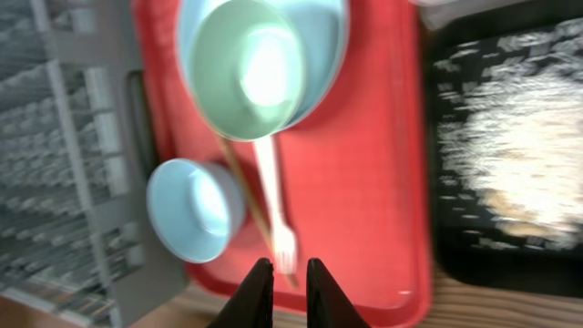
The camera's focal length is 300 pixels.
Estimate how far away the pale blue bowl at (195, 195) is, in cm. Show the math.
Real size ≈ 11.9 cm
Opposite edges: (147, 204), (244, 219)
Size in pixels = √((244 − 147)² + (219 − 204)²) = 98 px
Distance = focal length × real size ÷ size in pixels = 300 × 11.9 ÷ 98 = 36.4 cm
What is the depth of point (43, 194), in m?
0.522
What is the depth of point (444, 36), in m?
0.217
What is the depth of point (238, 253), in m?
0.365
